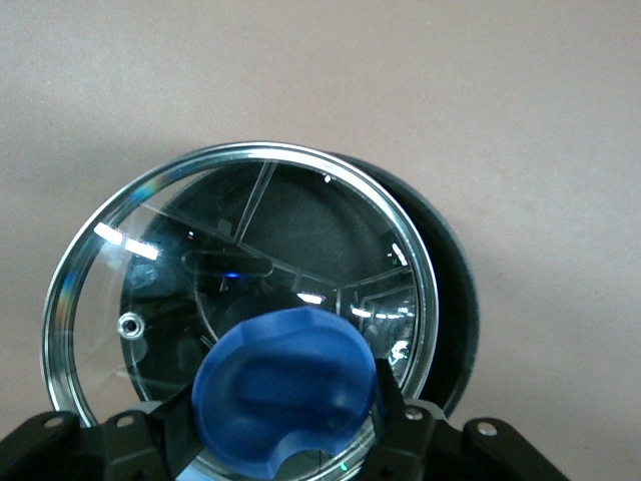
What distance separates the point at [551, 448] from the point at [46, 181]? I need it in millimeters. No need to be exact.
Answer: 403 millimetres
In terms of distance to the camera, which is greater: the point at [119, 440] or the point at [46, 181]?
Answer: the point at [46, 181]
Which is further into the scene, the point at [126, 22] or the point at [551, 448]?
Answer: the point at [551, 448]
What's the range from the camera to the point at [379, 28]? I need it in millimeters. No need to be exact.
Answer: 239 millimetres
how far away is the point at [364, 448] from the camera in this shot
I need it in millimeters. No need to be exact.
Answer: 185 millimetres
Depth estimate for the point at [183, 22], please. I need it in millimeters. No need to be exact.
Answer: 238 millimetres
